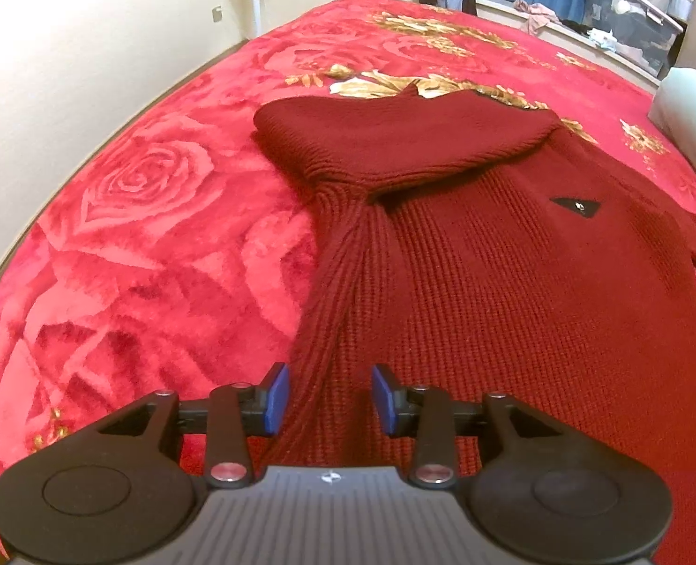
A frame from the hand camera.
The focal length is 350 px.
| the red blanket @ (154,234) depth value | 26 cm |
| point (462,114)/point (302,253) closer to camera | point (302,253) |
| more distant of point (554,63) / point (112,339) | point (554,63) |
